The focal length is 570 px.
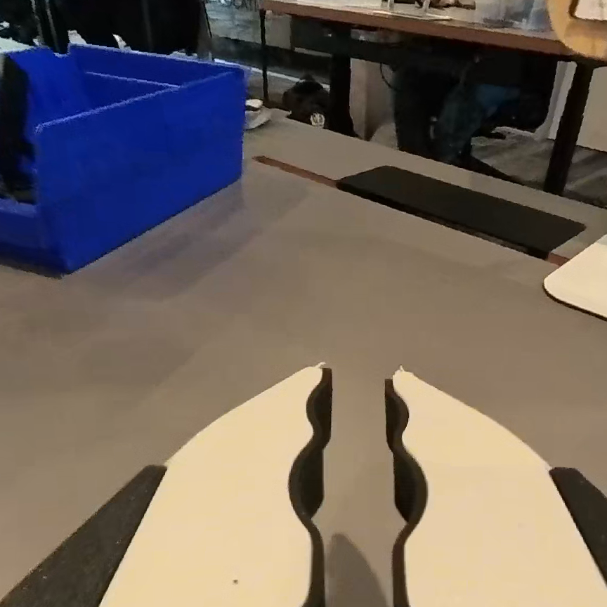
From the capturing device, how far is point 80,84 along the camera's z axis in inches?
27.38

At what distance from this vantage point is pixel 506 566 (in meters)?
0.068

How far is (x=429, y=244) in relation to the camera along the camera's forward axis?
0.519 meters

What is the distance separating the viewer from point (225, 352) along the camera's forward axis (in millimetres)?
360

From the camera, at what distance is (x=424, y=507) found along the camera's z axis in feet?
0.262

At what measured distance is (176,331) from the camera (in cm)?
38.0

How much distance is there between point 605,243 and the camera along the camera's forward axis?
0.518m
